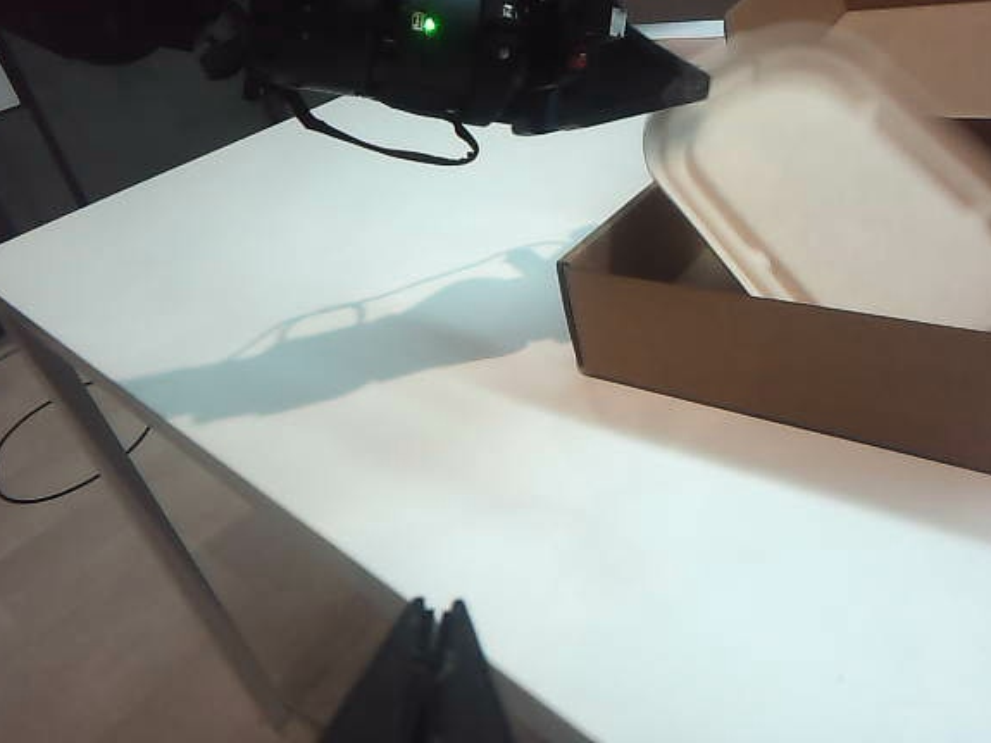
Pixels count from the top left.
Along where the gripper points, the separation between its tips and the lid @ 838,199 is 27cm.
The left/right gap between the gripper fingers and the lid @ 838,199 measures 15cm right.
